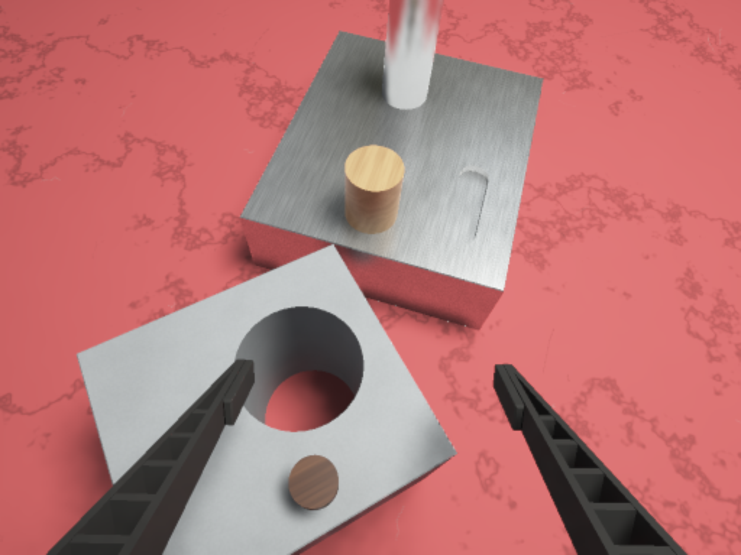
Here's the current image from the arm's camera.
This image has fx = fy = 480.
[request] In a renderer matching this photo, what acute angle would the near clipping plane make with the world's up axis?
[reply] approx. 61 deg
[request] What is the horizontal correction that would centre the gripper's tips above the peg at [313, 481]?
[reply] approx. 3 centimetres
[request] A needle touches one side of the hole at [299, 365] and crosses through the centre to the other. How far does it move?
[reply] approx. 5 centimetres
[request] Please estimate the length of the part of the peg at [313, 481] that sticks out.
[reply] approx. 1 centimetre
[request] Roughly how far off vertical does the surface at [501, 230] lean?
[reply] approx. 90 deg
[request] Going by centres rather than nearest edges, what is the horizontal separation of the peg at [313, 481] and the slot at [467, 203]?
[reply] approx. 15 centimetres
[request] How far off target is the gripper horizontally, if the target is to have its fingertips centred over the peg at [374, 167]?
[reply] approx. 10 centimetres
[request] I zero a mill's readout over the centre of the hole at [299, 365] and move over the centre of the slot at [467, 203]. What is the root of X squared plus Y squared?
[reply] approx. 12 centimetres
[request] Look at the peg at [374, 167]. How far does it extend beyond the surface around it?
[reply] approx. 3 centimetres
